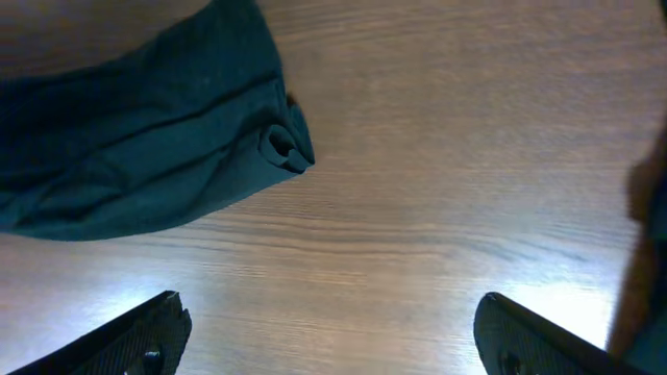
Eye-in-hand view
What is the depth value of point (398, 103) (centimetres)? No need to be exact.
Approx. 26 cm
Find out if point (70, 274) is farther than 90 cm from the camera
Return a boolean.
False
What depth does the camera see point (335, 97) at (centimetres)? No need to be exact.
Approx. 27 cm
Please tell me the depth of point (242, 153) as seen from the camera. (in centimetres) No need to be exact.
Approx. 29 cm
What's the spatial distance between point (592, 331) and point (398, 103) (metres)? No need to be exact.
Approx. 0.22 m
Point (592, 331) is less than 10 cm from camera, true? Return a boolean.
False
